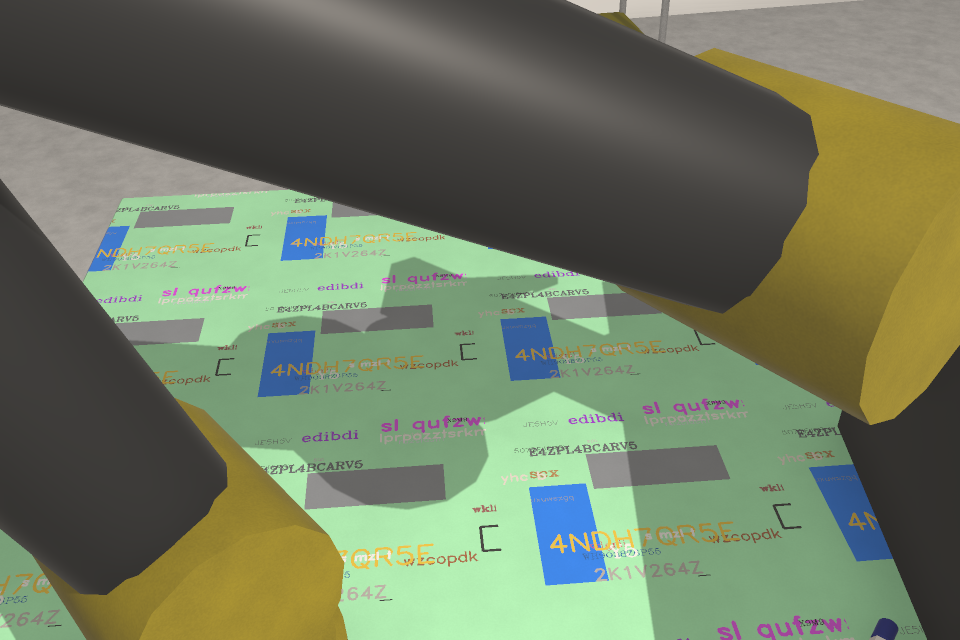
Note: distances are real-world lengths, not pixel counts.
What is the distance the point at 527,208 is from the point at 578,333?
1.299 feet

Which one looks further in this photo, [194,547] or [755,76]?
[194,547]

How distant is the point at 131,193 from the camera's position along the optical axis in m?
2.539

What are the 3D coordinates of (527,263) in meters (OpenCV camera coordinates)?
(0.034, -0.041, 0.668)

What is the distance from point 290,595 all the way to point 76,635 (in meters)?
0.164

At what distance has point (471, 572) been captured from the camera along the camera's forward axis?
448 millimetres

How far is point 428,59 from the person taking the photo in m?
0.186

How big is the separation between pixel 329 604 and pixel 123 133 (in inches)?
8.17

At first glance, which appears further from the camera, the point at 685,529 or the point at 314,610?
the point at 685,529

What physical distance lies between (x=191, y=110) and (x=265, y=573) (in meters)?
0.178

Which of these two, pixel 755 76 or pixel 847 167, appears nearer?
pixel 847 167

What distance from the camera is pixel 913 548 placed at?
428mm

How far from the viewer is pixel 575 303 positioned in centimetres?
62.7

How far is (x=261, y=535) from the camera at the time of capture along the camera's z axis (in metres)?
0.296

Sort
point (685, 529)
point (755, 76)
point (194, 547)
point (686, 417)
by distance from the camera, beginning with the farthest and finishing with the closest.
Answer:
1. point (686, 417)
2. point (685, 529)
3. point (194, 547)
4. point (755, 76)

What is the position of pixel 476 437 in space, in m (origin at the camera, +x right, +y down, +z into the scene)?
(-0.002, 0.066, 0.523)

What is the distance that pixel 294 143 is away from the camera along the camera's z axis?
187 mm

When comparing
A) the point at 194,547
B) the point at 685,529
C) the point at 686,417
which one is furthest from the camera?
the point at 686,417

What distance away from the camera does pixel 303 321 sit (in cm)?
61.5

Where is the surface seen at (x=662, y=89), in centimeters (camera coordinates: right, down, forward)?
(4.2, -5.2, 21.2)

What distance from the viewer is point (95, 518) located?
267mm

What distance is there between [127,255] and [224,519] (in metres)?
0.441

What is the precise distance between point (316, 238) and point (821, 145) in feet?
1.678
